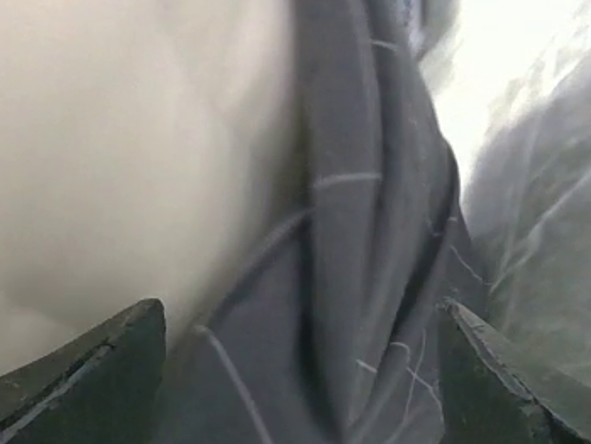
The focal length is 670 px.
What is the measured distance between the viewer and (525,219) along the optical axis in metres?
0.439

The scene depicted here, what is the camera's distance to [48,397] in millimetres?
90

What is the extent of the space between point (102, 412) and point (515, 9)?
1.443 feet

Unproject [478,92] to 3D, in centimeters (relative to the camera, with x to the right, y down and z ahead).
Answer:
(14.1, -10.0, 51.0)

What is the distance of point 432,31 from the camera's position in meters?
0.592

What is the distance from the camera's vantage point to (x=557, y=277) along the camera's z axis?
0.402 metres

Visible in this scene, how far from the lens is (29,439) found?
3.23 inches

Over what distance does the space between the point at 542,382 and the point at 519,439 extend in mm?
14

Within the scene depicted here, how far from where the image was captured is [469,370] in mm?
112

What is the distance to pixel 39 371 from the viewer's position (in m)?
0.100

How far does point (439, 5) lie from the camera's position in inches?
22.93

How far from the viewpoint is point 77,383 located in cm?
9.7

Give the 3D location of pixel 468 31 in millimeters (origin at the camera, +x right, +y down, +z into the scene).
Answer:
(139, -153, 530)

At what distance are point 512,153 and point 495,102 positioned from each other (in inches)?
1.83

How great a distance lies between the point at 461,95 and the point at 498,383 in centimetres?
47.2

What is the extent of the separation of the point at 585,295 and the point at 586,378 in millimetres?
47

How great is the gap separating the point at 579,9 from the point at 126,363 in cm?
37.2

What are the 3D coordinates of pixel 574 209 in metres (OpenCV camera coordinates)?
(0.166, -0.008, 0.389)
